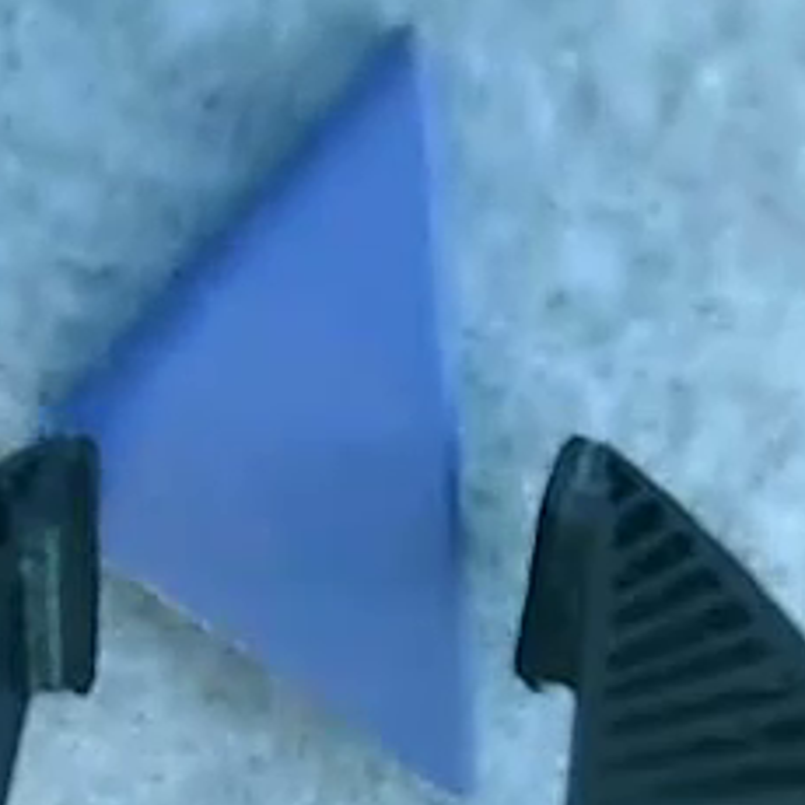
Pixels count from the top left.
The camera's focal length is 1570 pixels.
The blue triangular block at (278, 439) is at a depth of 11.5 centimeters.
